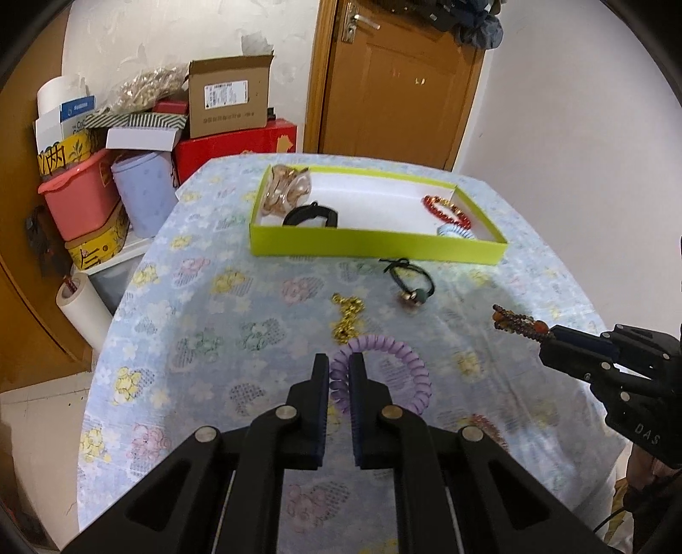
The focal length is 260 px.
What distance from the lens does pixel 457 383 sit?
0.168 metres

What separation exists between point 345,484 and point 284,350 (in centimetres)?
9.5

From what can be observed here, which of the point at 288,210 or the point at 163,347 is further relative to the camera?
the point at 288,210

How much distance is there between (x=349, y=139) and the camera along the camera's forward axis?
970 millimetres

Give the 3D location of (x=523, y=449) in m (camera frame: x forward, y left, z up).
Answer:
(0.129, -0.136, -0.115)

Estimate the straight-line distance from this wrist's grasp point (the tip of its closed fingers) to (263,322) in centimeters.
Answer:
7.7

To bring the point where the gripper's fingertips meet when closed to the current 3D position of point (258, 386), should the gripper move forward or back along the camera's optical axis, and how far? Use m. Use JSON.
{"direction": "forward", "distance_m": 0.021}

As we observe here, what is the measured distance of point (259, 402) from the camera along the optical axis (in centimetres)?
14.4

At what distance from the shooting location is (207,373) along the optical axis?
0.151m

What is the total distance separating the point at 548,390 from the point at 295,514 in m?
0.222

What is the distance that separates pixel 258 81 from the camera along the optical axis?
0.562 meters

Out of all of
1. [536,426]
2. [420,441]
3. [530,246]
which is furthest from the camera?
[530,246]

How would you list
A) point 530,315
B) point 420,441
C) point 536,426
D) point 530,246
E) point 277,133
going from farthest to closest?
point 277,133, point 530,246, point 530,315, point 536,426, point 420,441

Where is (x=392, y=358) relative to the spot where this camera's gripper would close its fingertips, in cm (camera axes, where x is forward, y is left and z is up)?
(4.8, -3.9, -1.1)

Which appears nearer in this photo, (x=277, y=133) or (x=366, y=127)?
(x=277, y=133)

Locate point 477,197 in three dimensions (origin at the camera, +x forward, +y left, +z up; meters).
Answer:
(0.425, -0.266, 0.181)

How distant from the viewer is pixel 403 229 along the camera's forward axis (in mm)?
293

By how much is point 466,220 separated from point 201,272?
33.6 centimetres

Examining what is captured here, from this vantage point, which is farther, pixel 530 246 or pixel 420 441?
pixel 530 246

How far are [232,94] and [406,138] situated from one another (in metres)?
0.836

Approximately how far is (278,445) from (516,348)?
220 mm

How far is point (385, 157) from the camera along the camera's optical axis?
1114 mm

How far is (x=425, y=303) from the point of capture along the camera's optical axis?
0.715 feet

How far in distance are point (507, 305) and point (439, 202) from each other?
20.0 cm

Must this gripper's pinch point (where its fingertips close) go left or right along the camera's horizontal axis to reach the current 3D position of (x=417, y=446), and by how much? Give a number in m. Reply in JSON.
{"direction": "right", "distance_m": 0.023}

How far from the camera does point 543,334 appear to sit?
0.426 feet

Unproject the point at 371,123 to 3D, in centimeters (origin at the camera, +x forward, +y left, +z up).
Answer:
(94.8, -14.4, 72.2)
